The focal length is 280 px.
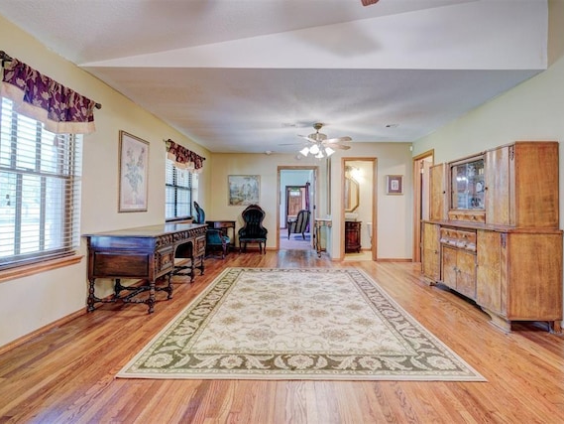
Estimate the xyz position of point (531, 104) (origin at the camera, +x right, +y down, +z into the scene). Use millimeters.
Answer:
(2547, -1090, 2743)

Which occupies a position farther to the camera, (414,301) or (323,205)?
(323,205)

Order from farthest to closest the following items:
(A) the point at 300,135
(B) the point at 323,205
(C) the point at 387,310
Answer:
1. (B) the point at 323,205
2. (A) the point at 300,135
3. (C) the point at 387,310

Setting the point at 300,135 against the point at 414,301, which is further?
the point at 300,135

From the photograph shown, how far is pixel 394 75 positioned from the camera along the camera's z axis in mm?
2751

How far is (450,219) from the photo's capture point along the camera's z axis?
147 inches

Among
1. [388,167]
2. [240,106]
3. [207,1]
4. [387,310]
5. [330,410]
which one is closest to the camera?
[330,410]

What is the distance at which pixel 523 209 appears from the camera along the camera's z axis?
2497mm

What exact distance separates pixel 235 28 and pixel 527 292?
11.5 ft

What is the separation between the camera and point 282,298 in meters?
3.31

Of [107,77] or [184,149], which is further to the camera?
[184,149]

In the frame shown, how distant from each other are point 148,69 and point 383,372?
3.23m

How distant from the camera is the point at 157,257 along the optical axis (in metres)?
2.99

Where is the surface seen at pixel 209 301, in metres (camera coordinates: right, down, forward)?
(-0.82, 1.01, 3.22)

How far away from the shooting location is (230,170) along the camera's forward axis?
706 centimetres

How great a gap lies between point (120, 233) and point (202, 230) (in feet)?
5.30

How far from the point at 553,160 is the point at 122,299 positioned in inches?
178

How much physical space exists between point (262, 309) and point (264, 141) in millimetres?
3567

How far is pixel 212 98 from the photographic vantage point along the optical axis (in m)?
3.42

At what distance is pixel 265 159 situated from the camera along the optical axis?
7.00 meters

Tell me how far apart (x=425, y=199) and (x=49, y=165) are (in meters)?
5.83

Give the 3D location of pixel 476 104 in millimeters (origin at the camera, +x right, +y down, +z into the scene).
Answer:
(2495, -1372, 3483)

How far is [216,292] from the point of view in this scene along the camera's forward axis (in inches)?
140
